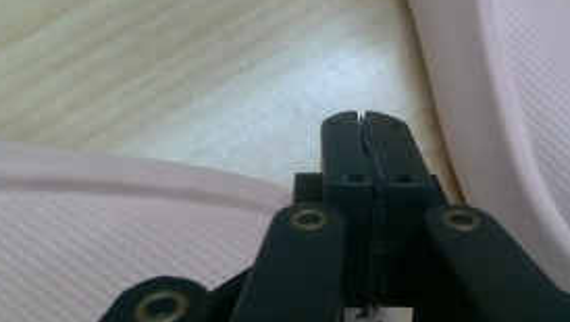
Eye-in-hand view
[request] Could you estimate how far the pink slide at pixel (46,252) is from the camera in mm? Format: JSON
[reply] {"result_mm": 104}
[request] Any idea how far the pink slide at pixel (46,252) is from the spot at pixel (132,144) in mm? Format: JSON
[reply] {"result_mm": 38}
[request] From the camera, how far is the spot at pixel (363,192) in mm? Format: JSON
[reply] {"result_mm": 82}
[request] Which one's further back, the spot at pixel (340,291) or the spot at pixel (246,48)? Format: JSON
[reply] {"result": "spot at pixel (246,48)"}
